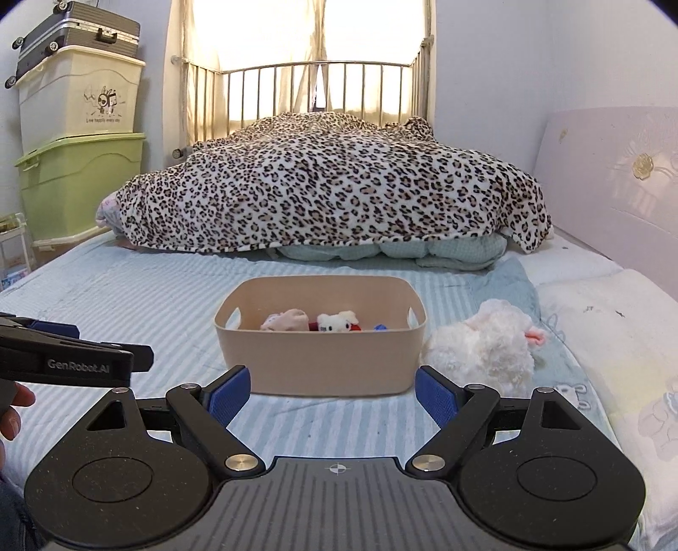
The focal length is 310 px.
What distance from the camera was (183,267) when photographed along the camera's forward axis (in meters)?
0.872

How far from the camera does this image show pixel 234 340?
400mm

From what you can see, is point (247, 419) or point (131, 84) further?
point (131, 84)

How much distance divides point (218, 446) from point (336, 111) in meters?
2.237

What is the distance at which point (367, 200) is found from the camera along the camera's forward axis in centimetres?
82.3

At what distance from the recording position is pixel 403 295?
0.549 meters

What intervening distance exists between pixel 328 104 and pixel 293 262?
153.4 centimetres

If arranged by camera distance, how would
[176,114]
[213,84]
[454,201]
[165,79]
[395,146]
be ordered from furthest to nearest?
[213,84], [176,114], [165,79], [395,146], [454,201]

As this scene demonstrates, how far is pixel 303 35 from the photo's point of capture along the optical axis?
163.0 cm

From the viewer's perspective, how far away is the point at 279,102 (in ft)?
6.205

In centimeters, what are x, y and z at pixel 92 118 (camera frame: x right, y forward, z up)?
(-111.0, 93.8, 81.3)

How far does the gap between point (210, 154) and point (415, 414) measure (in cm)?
104.5

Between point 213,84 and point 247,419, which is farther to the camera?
point 213,84

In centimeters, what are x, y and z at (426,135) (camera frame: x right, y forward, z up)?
(41.9, 131.3, 76.0)

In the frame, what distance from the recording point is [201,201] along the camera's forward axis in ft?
3.002

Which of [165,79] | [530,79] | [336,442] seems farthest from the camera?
[165,79]

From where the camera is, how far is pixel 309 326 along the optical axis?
58.6 centimetres

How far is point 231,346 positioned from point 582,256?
980 mm

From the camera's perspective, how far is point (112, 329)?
1.807 ft

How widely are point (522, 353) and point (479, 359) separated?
6.1cm

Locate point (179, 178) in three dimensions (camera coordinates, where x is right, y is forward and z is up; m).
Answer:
(-0.548, 0.955, 0.415)

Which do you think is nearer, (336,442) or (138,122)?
(336,442)

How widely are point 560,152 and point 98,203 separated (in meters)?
2.140
